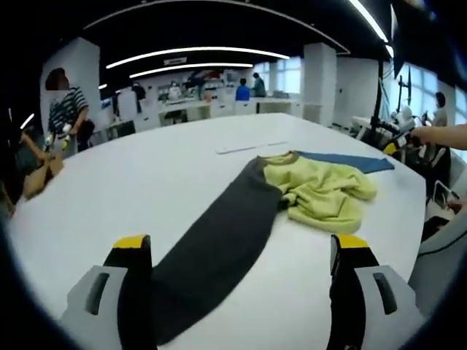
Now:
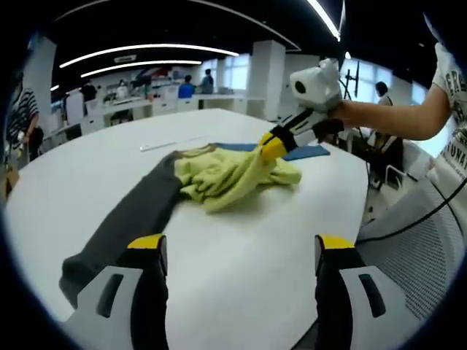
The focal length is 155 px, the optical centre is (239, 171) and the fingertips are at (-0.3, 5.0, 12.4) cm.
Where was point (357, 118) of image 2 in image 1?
[426, 135]
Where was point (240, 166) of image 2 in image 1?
[332, 179]
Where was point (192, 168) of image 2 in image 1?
[292, 177]
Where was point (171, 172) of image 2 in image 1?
[263, 179]
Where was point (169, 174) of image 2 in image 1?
[263, 182]
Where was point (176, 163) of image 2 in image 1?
[268, 171]
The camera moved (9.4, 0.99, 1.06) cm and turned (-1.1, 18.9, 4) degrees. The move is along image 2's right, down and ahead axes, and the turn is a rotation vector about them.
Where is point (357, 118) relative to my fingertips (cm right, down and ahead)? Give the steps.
Same point in image 1: (426, 135)
Lens distortion: too large to triangulate
Depth ≈ 20.4 cm
Right of the camera ≈ 20.9 cm
Down from the camera ≈ -9.4 cm
From the fingertips = (right, down, depth) - fingertips = (20.9, -9.4, 20.4) - (-0.3, 5.0, 12.4) = (21.2, -14.4, 8.0) cm
Would closing now pinch that exact spot? no
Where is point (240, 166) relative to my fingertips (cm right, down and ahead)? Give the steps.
Same point in image 1: (332, 179)
Lens distortion: too large to triangulate
Depth ≈ 25.2 cm
Right of the camera = (x - centre x) × depth / focal length = (240 - 239) × 25.2 / 155 = 0.2 cm
Down from the camera = (y - centre y) × depth / focal length = (166 - 171) × 25.2 / 155 = -0.8 cm
From the fingertips = (right, down, depth) - fingertips = (0.2, -0.8, 25.2) - (-0.3, 5.0, 12.4) = (0.5, -5.8, 12.8) cm
Would closing now pinch that exact spot? no
